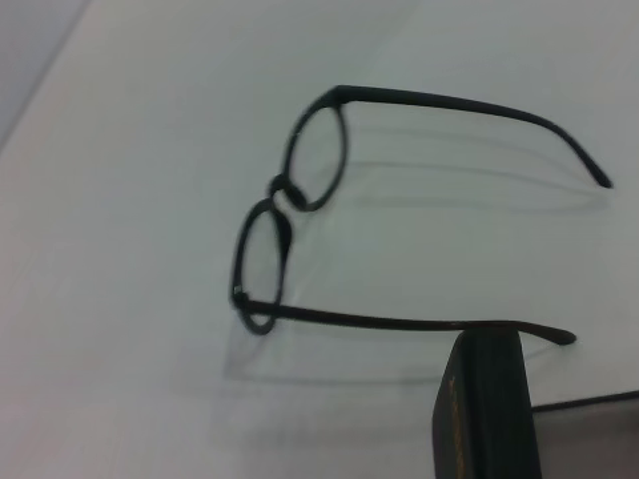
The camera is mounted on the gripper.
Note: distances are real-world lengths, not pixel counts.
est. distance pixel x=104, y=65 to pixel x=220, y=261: 0.226 metres.
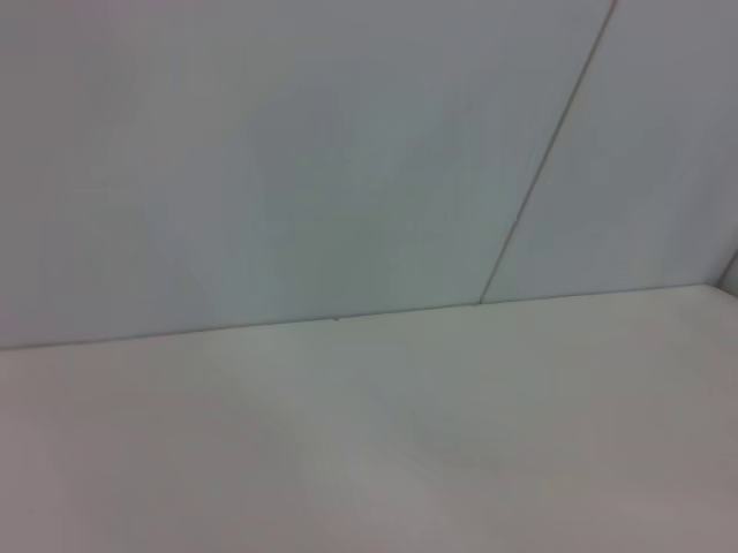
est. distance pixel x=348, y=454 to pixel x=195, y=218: 0.141 metres.
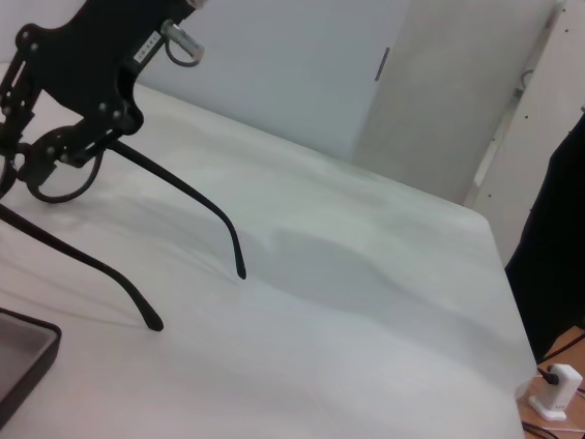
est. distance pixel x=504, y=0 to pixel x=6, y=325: 1.667 metres.
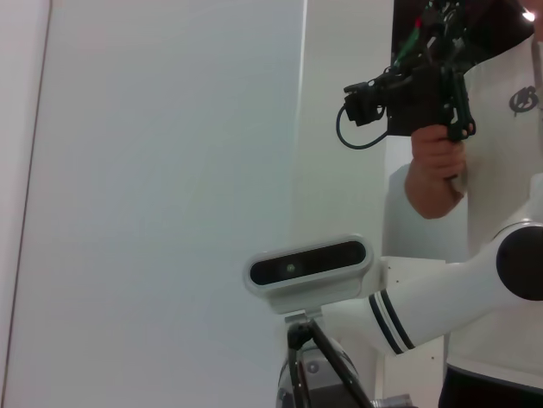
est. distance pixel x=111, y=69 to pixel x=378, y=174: 1.207 metres.
